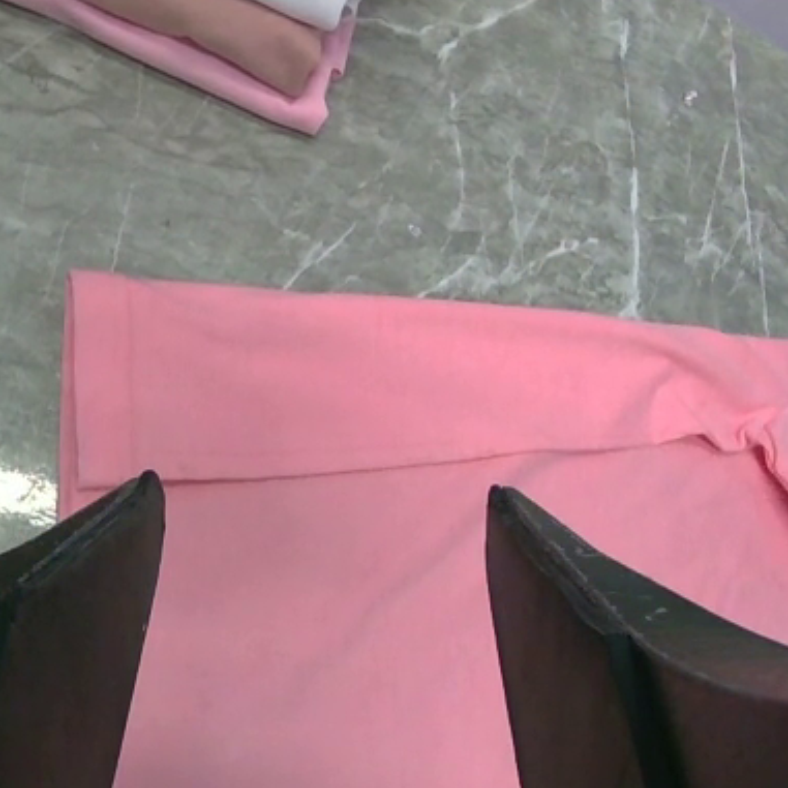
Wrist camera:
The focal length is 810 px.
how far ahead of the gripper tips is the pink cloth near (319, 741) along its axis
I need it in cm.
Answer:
2.5 cm along the approach axis.
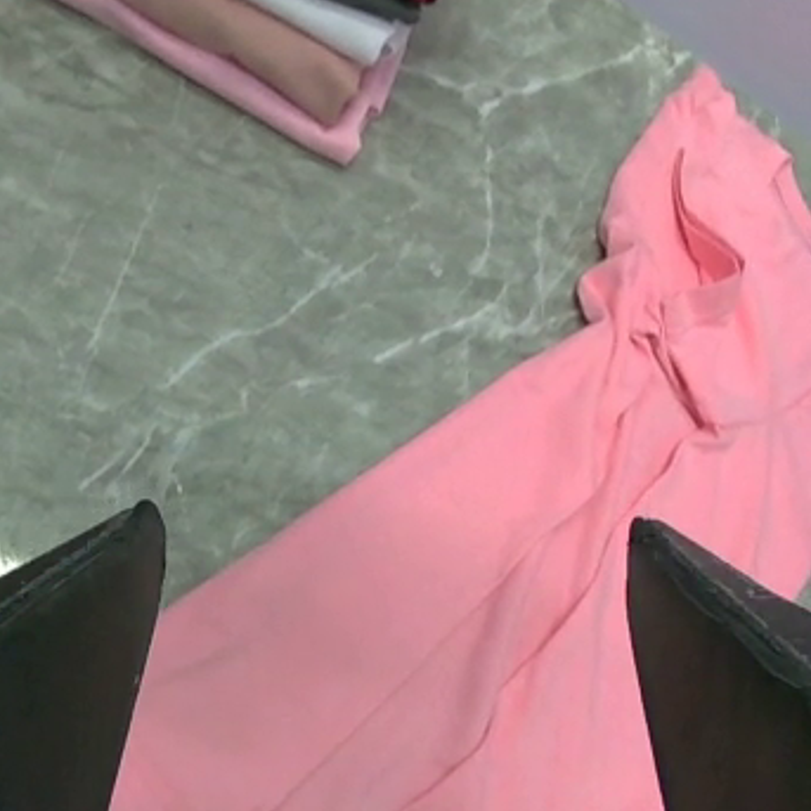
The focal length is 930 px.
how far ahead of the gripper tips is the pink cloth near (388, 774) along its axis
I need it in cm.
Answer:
5.3 cm along the approach axis.
